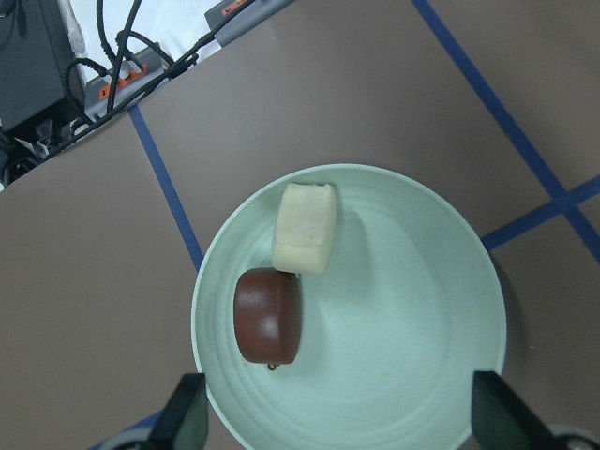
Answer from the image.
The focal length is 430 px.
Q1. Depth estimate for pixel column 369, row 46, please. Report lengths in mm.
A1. 329

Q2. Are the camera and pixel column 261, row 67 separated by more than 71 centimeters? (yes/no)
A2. no

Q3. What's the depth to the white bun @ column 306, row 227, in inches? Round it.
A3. 11

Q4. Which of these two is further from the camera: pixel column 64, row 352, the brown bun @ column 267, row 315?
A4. pixel column 64, row 352

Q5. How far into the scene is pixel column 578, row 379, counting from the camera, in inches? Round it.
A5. 10

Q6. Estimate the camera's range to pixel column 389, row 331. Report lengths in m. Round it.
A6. 0.28

